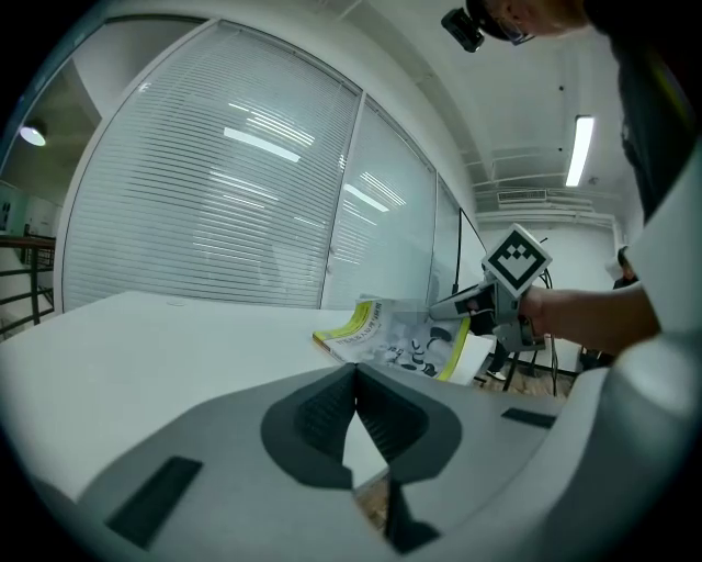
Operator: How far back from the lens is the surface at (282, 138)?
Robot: It's roughly 54.8cm from the lens.
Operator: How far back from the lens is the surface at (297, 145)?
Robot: It's roughly 59.5cm from the lens.
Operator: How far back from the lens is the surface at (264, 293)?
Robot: It's roughly 58.8cm from the lens.
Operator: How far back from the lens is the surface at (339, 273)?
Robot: It's roughly 79.6cm from the lens.
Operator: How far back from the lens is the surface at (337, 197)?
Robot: It's roughly 75.0cm from the lens.
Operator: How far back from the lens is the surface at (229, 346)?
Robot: It's roughly 23.1cm from the lens.
